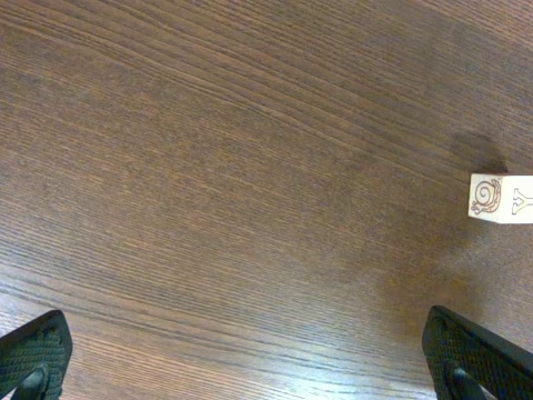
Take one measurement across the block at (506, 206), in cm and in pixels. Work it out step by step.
Actual span: about 2.9 cm
Endpoints: (506, 223), (508, 176)
Span in the image = sqrt((508 - 506)^2 + (223 - 176)^2) = 47 px
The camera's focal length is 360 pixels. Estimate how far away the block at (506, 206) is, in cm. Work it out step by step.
Distance from the camera = focal length * actual span / span in the image = 360 * 2.9 / 47 = 22.2 cm
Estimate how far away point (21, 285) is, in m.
0.231
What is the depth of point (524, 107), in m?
0.249
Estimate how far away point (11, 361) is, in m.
0.072
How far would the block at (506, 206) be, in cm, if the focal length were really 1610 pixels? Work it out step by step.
Distance from the camera = focal length * actual span / span in the image = 1610 * 2.9 / 47 = 99.3 cm
